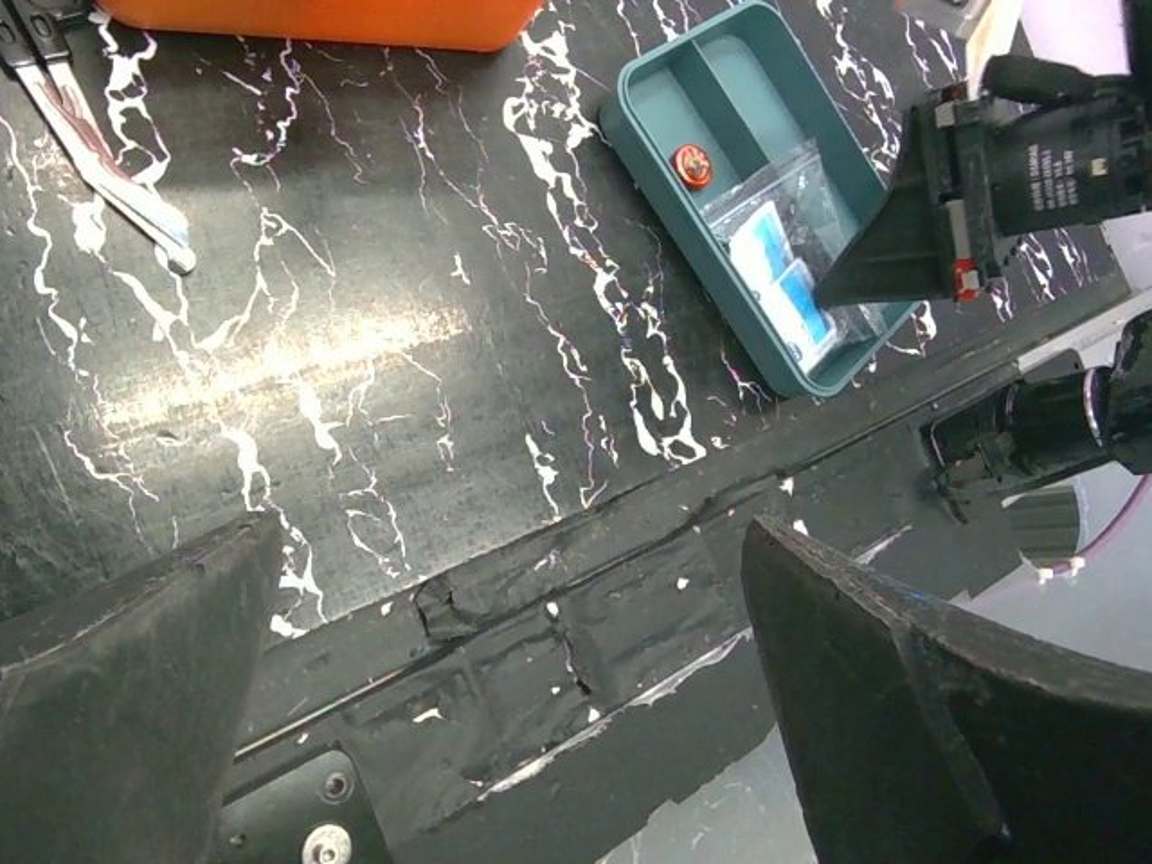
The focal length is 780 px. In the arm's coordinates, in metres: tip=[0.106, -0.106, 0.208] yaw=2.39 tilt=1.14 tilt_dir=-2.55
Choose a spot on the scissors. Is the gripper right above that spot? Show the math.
Scissors: at (27, 49)
Where the gripper would land: (301, 570)
Error right in the image ≈ -0.122 m
Error up in the image ≈ 0.204 m
Image right, in the arm's axes = (cos(yaw), sin(yaw)) = (cos(2.39), sin(2.39)) = (-0.731, 0.683)
Image up, in the arm's axes = (-sin(yaw), cos(yaw)) = (-0.683, -0.731)
Move = error right · image right + error up · image up = -0.122 · (-0.731, 0.683) + 0.204 · (-0.683, -0.731) = (-0.050, -0.232) m
New position = tip + move = (0.106, -0.106) + (-0.050, -0.232) = (0.056, -0.338) m
Distance to move = √((-0.050)² + (-0.232)²) = 0.237 m
Lined up (within 0.02 m)? 0.237 ≥ 0.02, so no
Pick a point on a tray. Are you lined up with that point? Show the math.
Tray: at (722, 90)
Where the gripper would land: (301, 570)
Error right in the image ≈ 0.223 m
Error up in the image ≈ 0.285 m
Image right, in the arm's axes = (cos(yaw), sin(yaw)) = (cos(2.39), sin(2.39)) = (-0.731, 0.683)
Image up, in the arm's axes = (-sin(yaw), cos(yaw)) = (-0.683, -0.731)
Move = error right · image right + error up · image up = 0.223 · (-0.731, 0.683) + 0.285 · (-0.683, -0.731) = (-0.358, -0.056) m
New position = tip + move = (0.106, -0.106) + (-0.358, -0.056) = (-0.252, -0.162) m
Distance to move = √((-0.358)² + (-0.056)²) = 0.362 m
Lined up (within 0.02 m)? 0.362 ≥ 0.02, so no
